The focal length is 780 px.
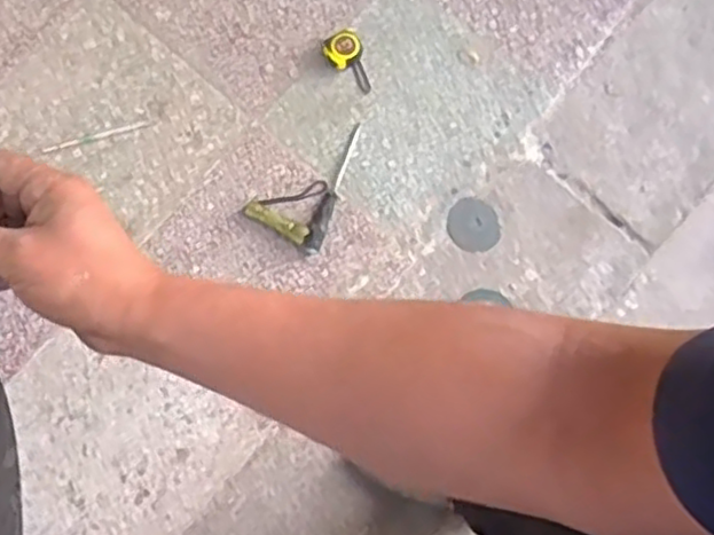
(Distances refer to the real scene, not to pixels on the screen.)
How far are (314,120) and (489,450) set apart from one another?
1079mm

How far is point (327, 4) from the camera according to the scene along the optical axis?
1.437m

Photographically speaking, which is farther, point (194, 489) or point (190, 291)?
point (194, 489)

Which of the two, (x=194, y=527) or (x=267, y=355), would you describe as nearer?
(x=267, y=355)

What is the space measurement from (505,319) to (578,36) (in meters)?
1.210

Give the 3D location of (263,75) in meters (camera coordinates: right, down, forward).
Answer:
(-0.177, -0.359, 1.404)

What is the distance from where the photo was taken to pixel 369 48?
56.44 inches

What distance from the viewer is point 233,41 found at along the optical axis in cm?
140.6

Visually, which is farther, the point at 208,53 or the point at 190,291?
the point at 208,53

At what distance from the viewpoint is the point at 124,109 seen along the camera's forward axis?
4.477 ft

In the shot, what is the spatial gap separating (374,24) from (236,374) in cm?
114.2

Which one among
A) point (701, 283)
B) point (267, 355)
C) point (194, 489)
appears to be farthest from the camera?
point (701, 283)

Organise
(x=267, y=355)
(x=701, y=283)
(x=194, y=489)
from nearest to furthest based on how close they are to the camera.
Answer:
(x=267, y=355), (x=194, y=489), (x=701, y=283)

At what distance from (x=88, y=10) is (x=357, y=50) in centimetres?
51.3

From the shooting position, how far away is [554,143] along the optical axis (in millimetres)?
1440

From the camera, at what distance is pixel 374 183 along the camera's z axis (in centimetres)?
139.2

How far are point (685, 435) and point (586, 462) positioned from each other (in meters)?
0.066

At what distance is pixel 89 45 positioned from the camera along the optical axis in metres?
1.377

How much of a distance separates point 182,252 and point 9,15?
565 millimetres

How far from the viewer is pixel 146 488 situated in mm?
1292

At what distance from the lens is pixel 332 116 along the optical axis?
1.405 metres

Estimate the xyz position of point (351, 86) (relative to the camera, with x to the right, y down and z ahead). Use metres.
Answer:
(-0.014, -0.337, 1.417)

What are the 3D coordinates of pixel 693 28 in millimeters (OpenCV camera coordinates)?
(622, -452, 1493)
